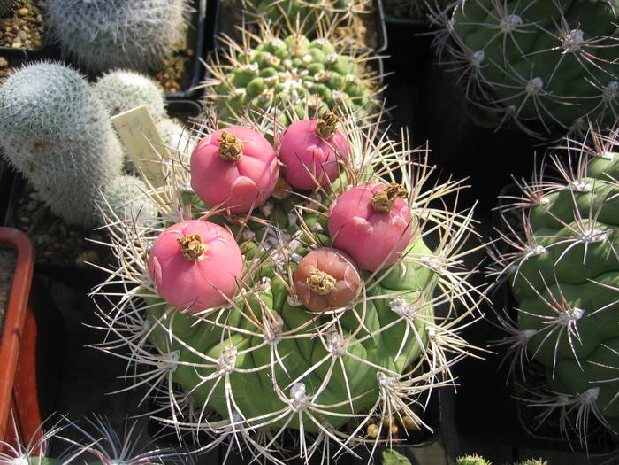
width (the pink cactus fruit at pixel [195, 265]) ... 2.4 cm
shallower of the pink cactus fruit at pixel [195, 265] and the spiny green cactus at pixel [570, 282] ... The pink cactus fruit
